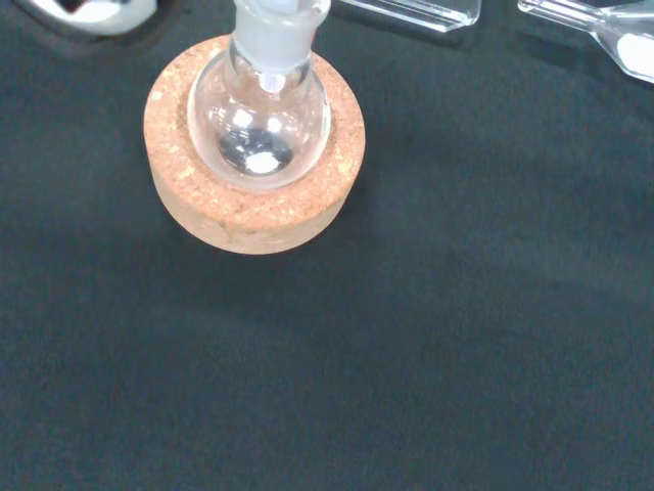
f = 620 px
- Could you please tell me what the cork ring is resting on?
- A dark, cloth-like surface.
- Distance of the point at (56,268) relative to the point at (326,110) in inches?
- Approximately 4.3 inches.
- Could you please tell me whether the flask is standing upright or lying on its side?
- The flask is standing upright.
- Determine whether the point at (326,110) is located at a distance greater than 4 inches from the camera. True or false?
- True.
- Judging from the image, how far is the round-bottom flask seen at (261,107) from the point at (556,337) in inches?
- Approximately 5.7 inches.
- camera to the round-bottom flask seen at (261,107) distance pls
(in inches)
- Approximately 7.8 inches.
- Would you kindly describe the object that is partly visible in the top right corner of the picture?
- It is a clear, glass-like object with a narrow tube that widens towards the right.
